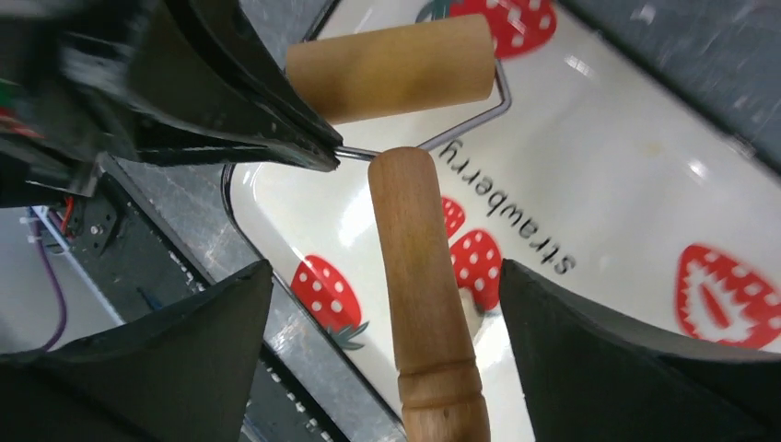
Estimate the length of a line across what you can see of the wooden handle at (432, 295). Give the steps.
True size: about 2.4 cm
Opposite edges: (389, 302), (457, 292)
Size in pixels = sqrt((457 - 389)^2 + (302 - 292)^2) = 69 px
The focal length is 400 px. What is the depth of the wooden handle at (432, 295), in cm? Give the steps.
Distance = focal length * true size / size in pixels = 400 * 2.4 / 69 = 13.9 cm
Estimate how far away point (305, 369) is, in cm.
33.6
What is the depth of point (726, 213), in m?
0.202
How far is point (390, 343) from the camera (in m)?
0.295
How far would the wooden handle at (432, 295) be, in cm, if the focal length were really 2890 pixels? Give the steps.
Distance = focal length * true size / size in pixels = 2890 * 2.4 / 69 = 100.5 cm
